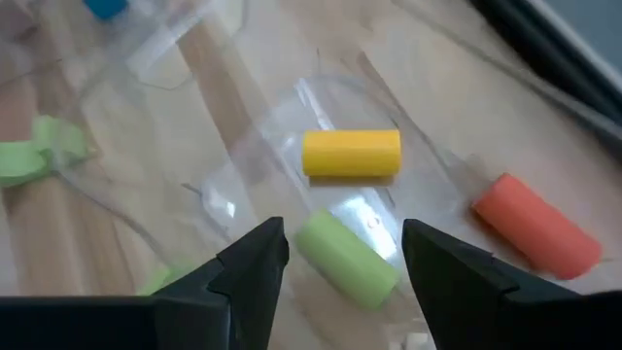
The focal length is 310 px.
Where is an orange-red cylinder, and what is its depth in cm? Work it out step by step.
Location: (535, 230)
Opposite edges: (519, 253), (555, 208)
Size in the image = sqrt((555 - 519)^2 + (253 - 208)^2) = 58 px
Physical size: about 3.3 cm
Depth = focal length * physical size / size in the image = 310 * 3.3 / 58 = 17.6 cm
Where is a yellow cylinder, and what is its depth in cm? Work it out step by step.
Location: (352, 154)
Opposite edges: (302, 153), (400, 153)
Size in the image = 400 - 302 = 98 px
Physical size: about 6.1 cm
Depth = focal length * physical size / size in the image = 310 * 6.1 / 98 = 19.3 cm
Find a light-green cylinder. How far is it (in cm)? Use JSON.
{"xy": [346, 258], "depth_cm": 19.6}
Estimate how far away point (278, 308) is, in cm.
20.2
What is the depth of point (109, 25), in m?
0.29
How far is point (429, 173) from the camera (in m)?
0.22
